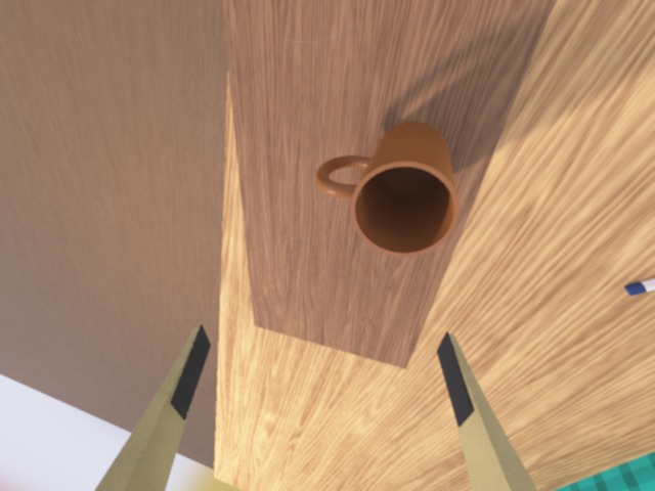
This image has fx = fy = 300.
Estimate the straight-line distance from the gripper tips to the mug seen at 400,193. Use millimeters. The fingertips are 200 millimeters from the mug seen at 400,193.
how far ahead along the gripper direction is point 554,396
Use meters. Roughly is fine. Something like 0.11 meters.
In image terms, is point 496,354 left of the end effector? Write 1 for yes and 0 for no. 0
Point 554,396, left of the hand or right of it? Right, that's it.
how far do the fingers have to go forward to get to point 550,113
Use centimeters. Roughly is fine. Approximately 18 centimeters.
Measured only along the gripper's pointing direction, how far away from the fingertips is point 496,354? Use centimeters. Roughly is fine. Something like 13 centimeters.
